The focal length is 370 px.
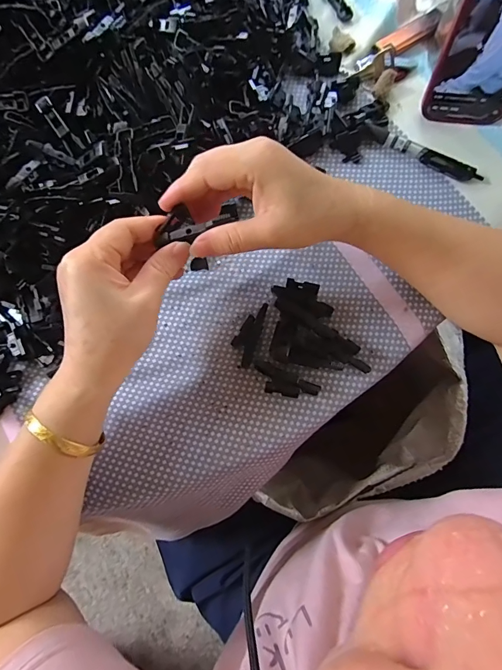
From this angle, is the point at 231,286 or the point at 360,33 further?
the point at 360,33

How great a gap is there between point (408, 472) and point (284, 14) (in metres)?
0.532

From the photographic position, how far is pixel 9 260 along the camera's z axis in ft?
1.015

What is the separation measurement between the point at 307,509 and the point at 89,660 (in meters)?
0.298

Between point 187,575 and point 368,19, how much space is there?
68.5cm

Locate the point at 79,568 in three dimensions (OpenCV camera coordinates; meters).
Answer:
(-0.482, 0.657, 1.046)

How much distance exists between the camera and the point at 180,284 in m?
0.324

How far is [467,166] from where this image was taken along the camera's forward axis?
336 mm

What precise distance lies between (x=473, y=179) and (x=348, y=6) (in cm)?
23.7

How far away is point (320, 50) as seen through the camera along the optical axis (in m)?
0.387

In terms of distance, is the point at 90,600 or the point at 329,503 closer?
the point at 329,503

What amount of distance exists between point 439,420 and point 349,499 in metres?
0.155

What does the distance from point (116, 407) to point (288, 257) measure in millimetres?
194

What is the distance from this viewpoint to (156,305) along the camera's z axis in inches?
9.19

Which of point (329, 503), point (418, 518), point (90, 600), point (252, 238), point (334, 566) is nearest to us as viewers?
point (252, 238)

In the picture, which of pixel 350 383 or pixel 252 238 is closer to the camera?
pixel 252 238

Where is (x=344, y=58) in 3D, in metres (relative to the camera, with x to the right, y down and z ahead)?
(0.094, -0.279, 0.375)

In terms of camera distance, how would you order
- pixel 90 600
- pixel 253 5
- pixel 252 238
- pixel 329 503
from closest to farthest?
pixel 252 238 < pixel 253 5 < pixel 329 503 < pixel 90 600

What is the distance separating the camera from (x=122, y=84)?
33.5cm

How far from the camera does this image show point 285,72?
37.5 centimetres

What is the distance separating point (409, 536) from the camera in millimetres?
300

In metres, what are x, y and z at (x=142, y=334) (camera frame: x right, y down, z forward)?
(-0.068, 0.000, 0.232)

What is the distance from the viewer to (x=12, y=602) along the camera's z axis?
251mm
